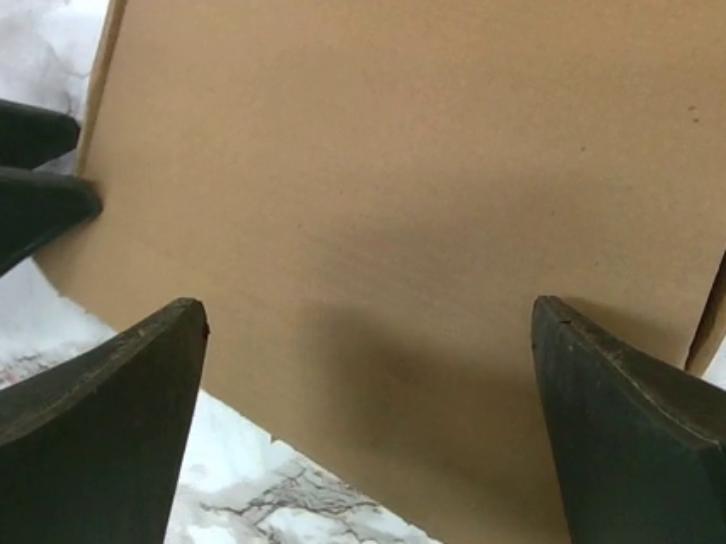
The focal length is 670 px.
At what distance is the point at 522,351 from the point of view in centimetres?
15.7

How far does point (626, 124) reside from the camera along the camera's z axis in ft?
0.474

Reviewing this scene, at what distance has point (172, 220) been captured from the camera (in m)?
0.207

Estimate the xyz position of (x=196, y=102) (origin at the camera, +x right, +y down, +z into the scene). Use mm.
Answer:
(-50, -51, 201)

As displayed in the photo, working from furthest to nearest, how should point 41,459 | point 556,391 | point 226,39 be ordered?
point 226,39
point 556,391
point 41,459

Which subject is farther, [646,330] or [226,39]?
[226,39]

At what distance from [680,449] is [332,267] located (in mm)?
117

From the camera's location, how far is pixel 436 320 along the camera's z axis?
166 millimetres

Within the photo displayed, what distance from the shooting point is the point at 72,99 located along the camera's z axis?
27.0 cm

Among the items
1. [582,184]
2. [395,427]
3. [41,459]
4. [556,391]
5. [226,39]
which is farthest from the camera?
[226,39]

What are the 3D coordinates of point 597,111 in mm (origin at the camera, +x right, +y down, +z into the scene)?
(53, -37, 147)

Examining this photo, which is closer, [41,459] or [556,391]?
[41,459]

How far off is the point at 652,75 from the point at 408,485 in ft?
0.372

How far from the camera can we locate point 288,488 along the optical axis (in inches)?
9.81

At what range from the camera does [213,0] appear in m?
0.196

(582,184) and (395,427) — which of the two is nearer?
(582,184)

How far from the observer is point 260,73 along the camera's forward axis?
18.9 cm

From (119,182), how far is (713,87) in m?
0.174

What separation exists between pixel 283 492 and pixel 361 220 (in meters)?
0.123

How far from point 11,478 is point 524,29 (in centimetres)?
13.6

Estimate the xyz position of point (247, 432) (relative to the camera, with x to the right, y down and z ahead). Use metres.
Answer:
(-0.043, 0.059, 0.254)

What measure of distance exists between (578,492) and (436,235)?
7.1 centimetres

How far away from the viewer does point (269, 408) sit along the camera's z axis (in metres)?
0.191
